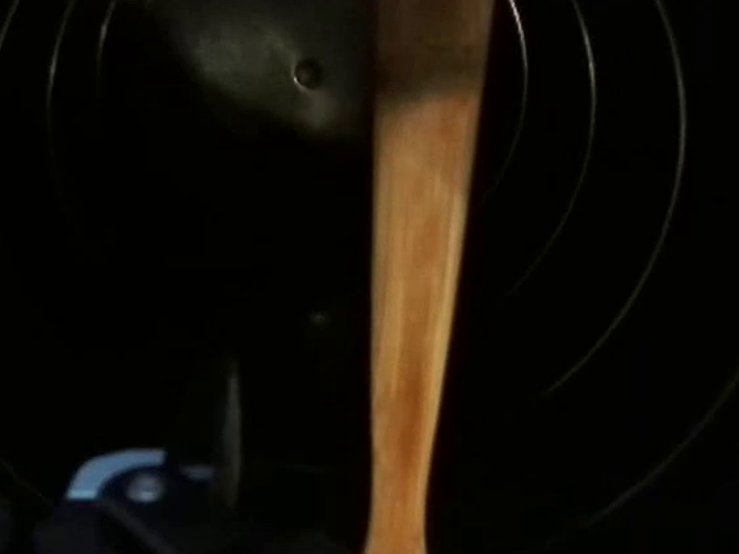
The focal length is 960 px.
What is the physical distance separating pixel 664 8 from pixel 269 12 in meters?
0.193

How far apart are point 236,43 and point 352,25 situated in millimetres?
54

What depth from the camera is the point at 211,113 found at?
17.61 inches

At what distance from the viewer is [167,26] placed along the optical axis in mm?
431

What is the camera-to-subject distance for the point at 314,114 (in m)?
0.454

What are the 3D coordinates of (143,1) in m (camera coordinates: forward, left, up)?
(0.426, 0.101, 0.123)

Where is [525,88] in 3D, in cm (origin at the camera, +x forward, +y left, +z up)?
(42.2, -6.7, 8.2)

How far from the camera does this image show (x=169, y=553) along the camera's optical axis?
4.02 inches

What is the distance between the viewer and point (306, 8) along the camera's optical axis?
0.437 m

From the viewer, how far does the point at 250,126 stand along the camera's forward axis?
452mm

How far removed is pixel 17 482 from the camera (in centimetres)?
27.9

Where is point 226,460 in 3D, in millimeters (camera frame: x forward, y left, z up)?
(134, 20, -26)

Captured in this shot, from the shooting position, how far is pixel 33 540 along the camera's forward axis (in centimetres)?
10.8

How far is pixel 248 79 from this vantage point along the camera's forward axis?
1.458 feet
